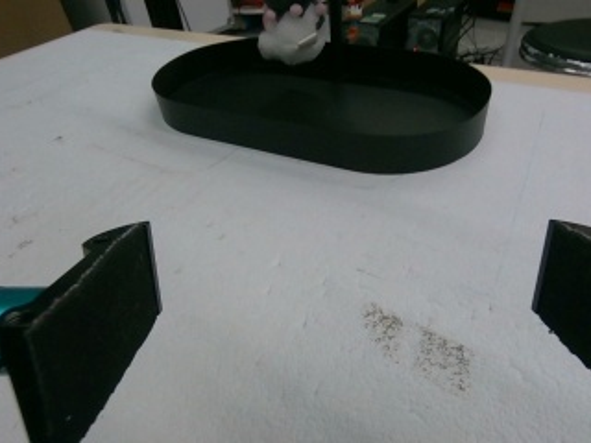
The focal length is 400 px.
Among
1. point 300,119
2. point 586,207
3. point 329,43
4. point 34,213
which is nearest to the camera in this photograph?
point 586,207

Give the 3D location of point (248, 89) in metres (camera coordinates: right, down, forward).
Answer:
(-0.046, -0.131, 0.398)

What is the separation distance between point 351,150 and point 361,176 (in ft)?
0.061

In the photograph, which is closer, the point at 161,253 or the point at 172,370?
the point at 172,370

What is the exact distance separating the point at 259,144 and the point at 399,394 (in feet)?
0.679

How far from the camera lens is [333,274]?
211 millimetres

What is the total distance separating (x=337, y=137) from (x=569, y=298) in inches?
7.95

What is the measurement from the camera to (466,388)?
0.159 m

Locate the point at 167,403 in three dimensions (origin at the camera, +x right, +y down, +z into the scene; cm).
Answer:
(-5.3, 7.6, 16.8)

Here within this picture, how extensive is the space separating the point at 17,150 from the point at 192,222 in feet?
0.692

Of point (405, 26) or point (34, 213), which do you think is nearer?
point (34, 213)

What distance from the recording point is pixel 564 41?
2.973 ft

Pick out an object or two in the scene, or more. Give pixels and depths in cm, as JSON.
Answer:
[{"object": "tray", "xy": [327, 139], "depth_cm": 27.4}, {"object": "mat", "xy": [281, 277], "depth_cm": 21.3}, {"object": "plush toy", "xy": [292, 35], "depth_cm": 34.6}, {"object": "dark speckled stain", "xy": [414, 340], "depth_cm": 17.7}]

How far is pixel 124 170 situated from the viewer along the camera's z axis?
30.7 centimetres

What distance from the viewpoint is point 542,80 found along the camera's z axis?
0.369 meters

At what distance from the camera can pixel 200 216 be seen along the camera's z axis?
257 millimetres

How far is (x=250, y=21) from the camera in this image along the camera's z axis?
8.748 ft

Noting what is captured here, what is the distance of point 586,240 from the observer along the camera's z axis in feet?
0.256
